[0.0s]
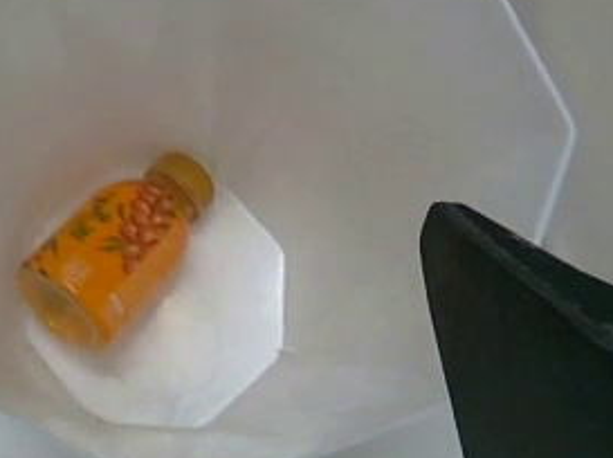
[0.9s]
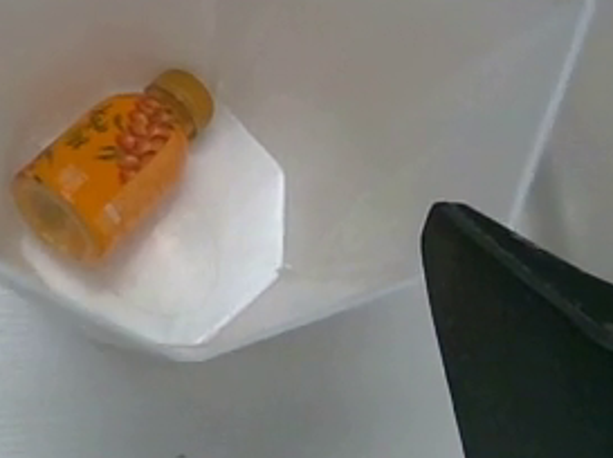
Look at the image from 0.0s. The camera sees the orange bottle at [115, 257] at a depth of 0.443 m.
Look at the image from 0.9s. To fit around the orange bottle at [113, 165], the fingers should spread 0.062 m.
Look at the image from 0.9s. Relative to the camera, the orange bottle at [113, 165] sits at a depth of 0.437 m.
